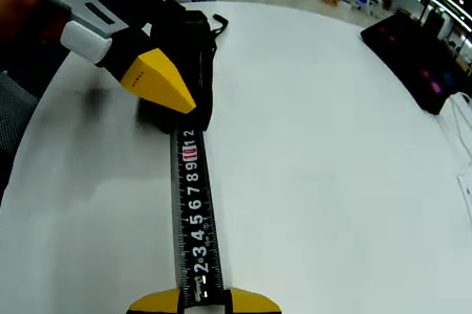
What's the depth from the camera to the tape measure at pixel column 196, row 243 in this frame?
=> Approx. 11.8cm.
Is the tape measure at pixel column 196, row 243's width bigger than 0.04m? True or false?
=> False.
